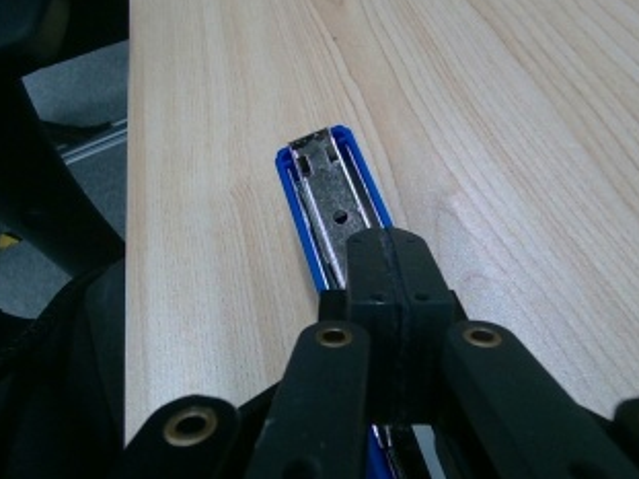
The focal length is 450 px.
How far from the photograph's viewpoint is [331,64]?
0.709 ft

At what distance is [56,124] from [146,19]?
132.3cm

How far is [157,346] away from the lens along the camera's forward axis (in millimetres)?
167

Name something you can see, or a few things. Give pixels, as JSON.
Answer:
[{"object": "stapler", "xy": [331, 200]}]

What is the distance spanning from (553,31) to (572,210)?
92mm

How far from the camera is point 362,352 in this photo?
67 millimetres

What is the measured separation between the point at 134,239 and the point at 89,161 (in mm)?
1249

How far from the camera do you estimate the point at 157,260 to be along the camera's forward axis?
18.7 cm

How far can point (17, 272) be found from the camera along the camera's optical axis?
1.149 meters

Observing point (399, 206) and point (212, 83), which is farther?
point (212, 83)

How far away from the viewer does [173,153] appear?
0.715 feet

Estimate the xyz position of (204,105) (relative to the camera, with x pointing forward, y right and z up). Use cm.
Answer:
(22.9, -5.8, 6.8)

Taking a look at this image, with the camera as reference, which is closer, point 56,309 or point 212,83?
point 212,83

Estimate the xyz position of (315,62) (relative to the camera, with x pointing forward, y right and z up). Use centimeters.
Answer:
(22.0, -0.2, 8.7)

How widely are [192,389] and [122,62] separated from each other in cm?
159.7

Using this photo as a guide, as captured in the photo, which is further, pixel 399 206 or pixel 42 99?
pixel 42 99

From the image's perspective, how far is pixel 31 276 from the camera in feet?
3.698

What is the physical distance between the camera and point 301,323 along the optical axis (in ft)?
0.504
